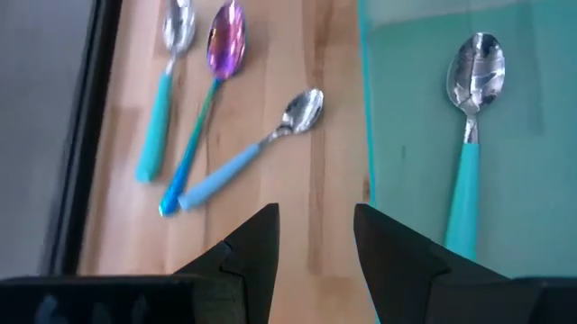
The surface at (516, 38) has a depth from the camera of 22.6 centimeters.
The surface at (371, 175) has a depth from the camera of 23.5 centimeters.
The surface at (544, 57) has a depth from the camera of 21.9 centimeters.
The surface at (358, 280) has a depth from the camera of 22.4 centimeters.
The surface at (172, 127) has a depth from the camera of 28.8 centimeters.
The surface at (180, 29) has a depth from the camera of 29.2 centimeters.
